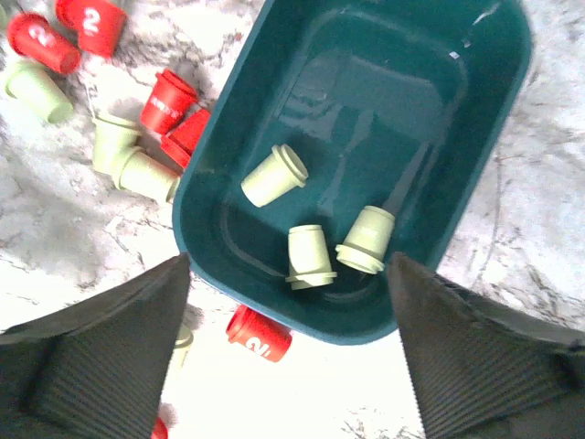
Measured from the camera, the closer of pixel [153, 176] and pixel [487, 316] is pixel [487, 316].
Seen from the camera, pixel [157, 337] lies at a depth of 114 mm.
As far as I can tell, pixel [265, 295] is 237 mm from the camera.
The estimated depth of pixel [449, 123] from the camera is 272 mm.
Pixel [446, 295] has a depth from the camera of 97 mm.
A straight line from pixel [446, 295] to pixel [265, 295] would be 155 mm long.
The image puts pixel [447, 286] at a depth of 104 mm.
